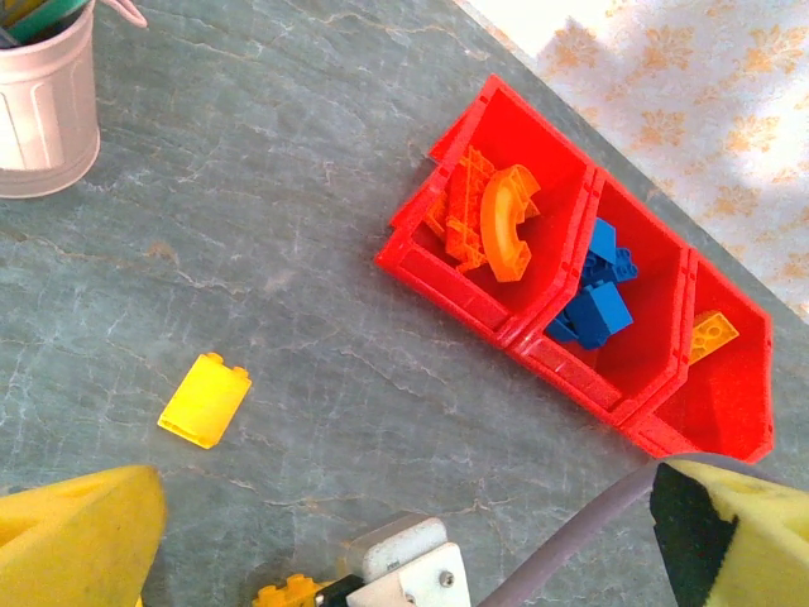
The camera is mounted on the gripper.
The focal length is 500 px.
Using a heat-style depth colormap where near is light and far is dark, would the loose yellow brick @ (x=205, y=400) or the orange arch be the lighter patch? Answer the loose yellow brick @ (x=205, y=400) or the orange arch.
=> the loose yellow brick
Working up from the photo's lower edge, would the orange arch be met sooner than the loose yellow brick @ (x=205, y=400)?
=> no
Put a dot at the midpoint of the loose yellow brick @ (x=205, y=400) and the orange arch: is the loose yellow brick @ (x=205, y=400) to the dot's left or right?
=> left
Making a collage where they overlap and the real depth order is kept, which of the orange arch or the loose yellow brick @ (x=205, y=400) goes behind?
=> the orange arch
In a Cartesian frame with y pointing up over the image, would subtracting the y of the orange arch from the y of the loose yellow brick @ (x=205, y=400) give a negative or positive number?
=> negative
